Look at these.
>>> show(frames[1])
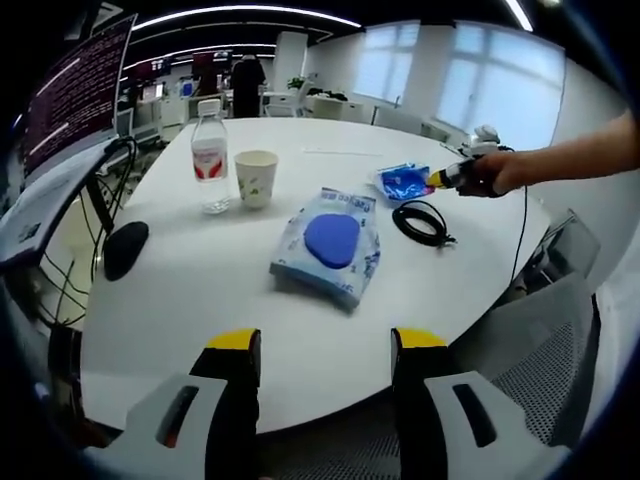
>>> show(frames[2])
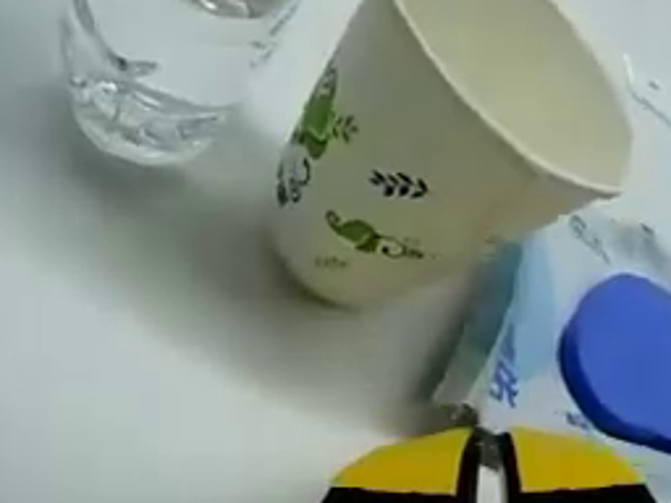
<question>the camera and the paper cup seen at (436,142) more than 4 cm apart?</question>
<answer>Yes.</answer>
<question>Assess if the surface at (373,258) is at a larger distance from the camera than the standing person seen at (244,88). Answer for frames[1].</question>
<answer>No.</answer>
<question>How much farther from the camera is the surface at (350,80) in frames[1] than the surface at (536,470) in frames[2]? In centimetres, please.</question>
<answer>362.5 cm.</answer>
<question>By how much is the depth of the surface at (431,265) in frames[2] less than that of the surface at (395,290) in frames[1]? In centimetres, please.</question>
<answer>12.4 cm.</answer>
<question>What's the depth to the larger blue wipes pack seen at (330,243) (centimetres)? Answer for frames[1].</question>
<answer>27.5 cm.</answer>
